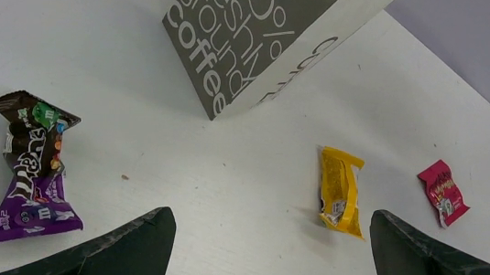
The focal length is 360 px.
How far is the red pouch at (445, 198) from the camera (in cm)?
63.3
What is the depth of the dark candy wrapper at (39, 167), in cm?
28.6
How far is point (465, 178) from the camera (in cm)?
68.3
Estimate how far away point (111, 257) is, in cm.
9.8
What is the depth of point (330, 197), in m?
0.454
